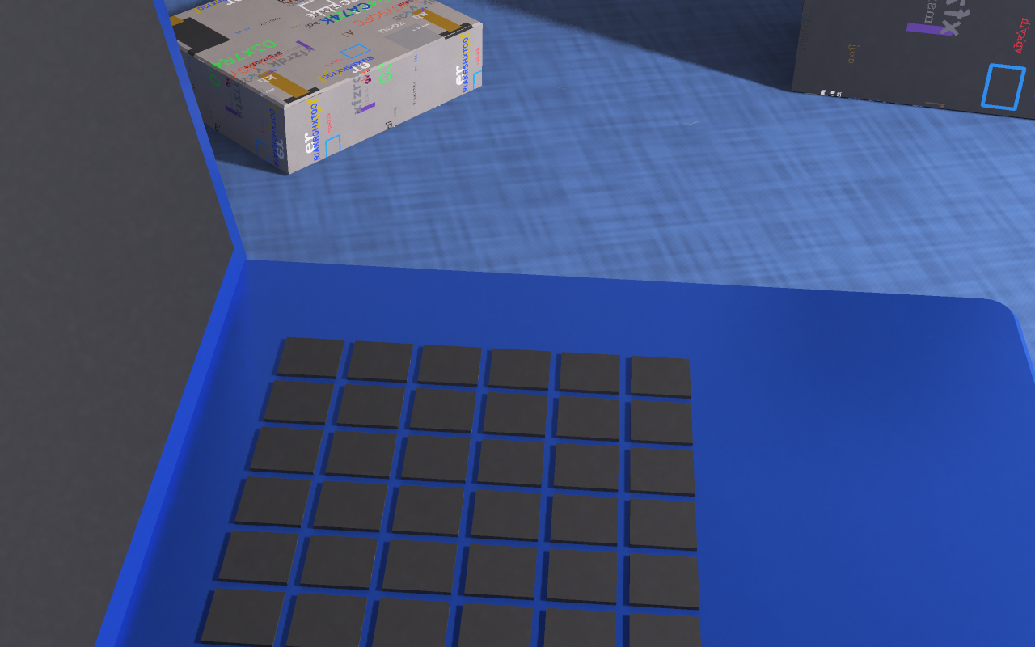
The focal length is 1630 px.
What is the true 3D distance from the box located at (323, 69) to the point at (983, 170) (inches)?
8.9
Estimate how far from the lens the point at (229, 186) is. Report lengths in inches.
21.0
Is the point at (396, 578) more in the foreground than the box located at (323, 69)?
yep
